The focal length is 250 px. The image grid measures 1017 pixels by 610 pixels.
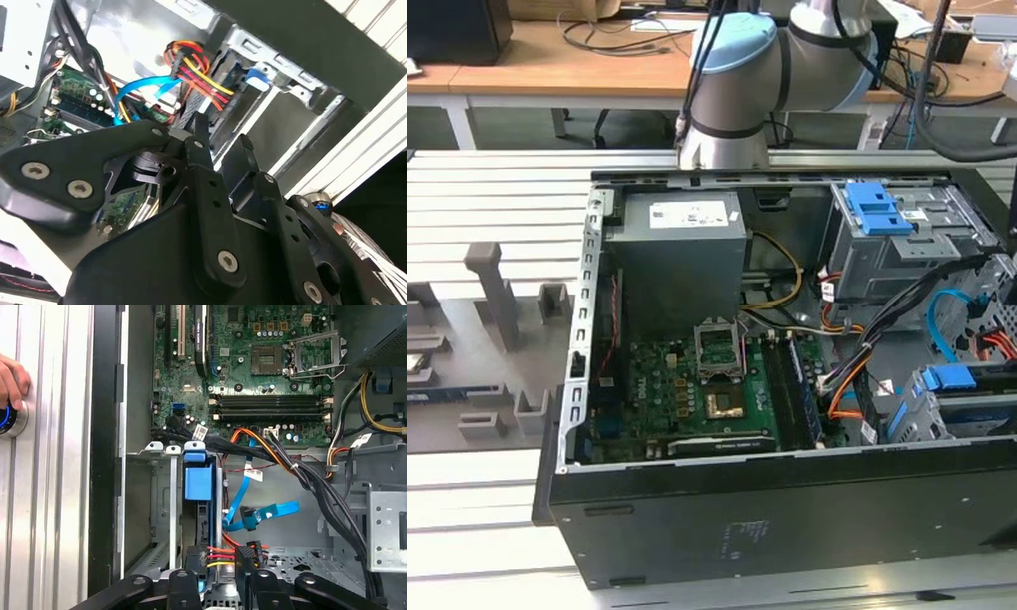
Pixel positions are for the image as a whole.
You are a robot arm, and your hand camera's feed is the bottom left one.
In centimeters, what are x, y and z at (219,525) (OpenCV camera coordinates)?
(1.5, 5.5, 21.6)

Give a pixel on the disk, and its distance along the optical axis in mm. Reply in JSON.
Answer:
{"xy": [198, 483], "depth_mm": 207}

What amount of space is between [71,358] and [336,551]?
1.562 feet

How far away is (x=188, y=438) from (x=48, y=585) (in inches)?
12.63

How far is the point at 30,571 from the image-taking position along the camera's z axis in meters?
0.384

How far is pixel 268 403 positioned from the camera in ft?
1.106

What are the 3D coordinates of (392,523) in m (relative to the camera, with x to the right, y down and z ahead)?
(0.144, 0.048, 0.188)

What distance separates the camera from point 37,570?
38.4 centimetres

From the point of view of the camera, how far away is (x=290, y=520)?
352mm

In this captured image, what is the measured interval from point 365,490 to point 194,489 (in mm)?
257

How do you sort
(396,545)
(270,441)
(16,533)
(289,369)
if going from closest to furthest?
(396,545) < (270,441) < (289,369) < (16,533)

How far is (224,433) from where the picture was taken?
34.6cm

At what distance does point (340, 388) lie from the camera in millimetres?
344

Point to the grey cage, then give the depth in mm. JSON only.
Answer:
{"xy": [173, 496], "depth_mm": 211}

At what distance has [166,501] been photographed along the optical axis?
0.366 m

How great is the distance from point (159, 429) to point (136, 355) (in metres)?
0.089

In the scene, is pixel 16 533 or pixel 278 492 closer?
pixel 278 492

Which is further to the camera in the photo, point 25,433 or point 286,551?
point 25,433

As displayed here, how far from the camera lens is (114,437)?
20.0 centimetres

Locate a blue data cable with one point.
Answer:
(267, 511)
